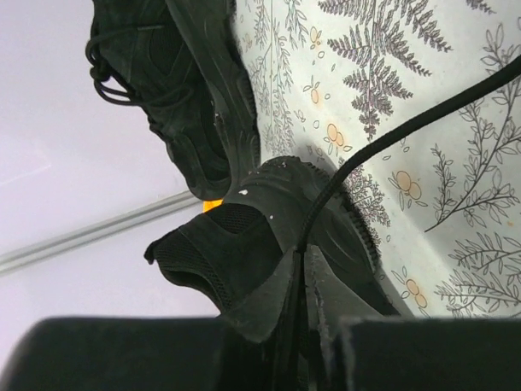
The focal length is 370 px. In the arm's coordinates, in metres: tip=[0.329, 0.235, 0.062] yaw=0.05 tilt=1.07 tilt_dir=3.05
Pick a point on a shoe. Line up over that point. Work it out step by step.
Shoe: pixel (137, 50)
Going straight down, the gripper lands at: (414, 206)
Error right in the image ≈ -0.204 m
Error up in the image ≈ 0.022 m
Image right, in the arm's axes = (cos(yaw), sin(yaw)) = (cos(0.05), sin(0.05)) = (0.999, 0.050)
Image up, in the arm's axes = (-sin(yaw), cos(yaw)) = (-0.050, 0.999)
Move = error right × image right + error up × image up = -0.204 × (0.999, 0.050) + 0.022 × (-0.050, 0.999) = (-0.205, 0.012) m
New position = tip + move = (0.329, 0.235) + (-0.205, 0.012) = (0.124, 0.247) m
Distance to move = √((-0.205)² + 0.012²) = 0.205 m
Already lined up (within 0.02 m)? 0.205 ≥ 0.02, so no
